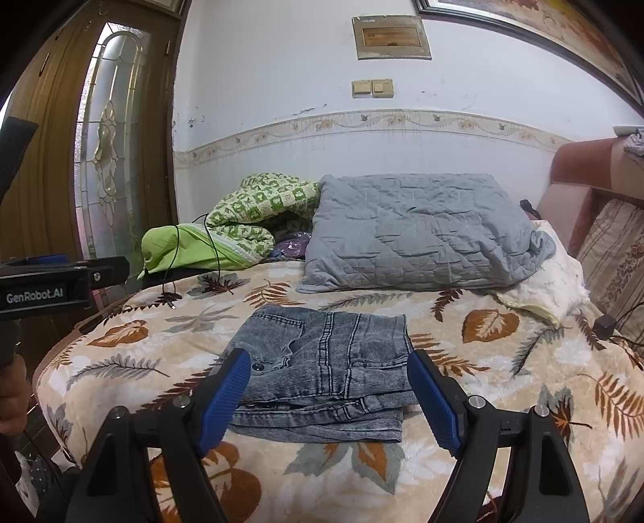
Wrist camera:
From the viewpoint of this photo, the point at (x=361, y=88) is 0.787 meters away.
Along the camera's viewing axis, the point at (x=259, y=443) is 0.210 meters out.
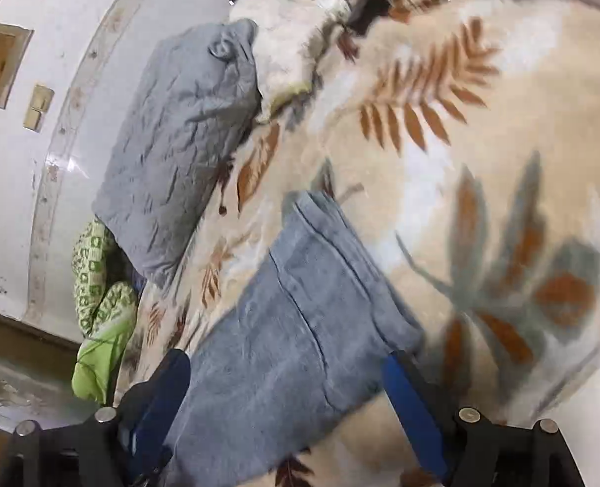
From the viewpoint of this photo, the point at (x=157, y=331) is 0.643 meters away.
Along the camera's viewing axis, the point at (x=93, y=223) is 0.807 meters out.
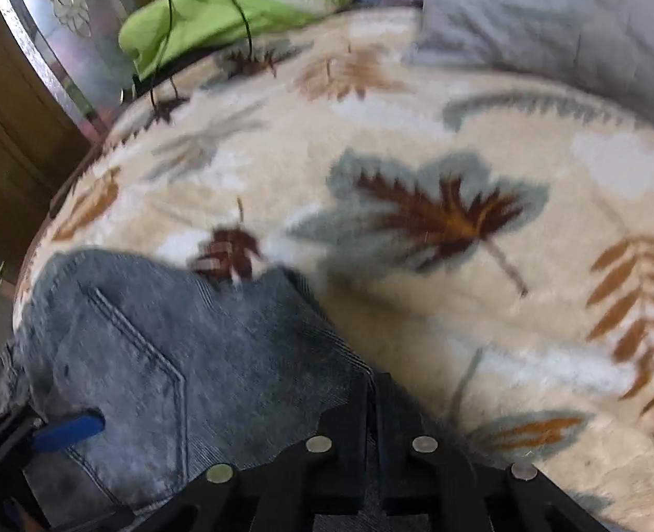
From the viewpoint of this photo, the point at (x=529, y=173) is 0.185 meters away.
Along the camera's viewing axis, the point at (x=187, y=209) is 0.243 meters out.
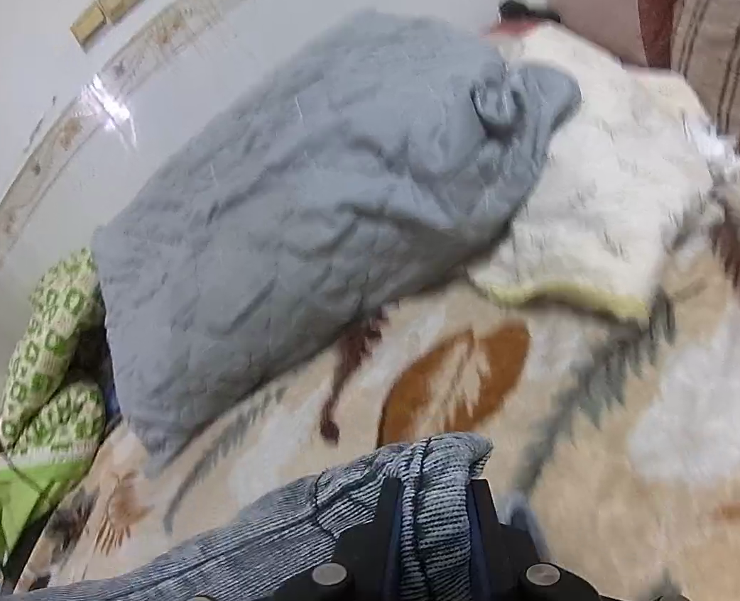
From the viewpoint of this photo, the point at (x=726, y=568) is 0.115 meters away.
Along the camera's viewing axis, the point at (x=569, y=475) is 0.197 meters out.
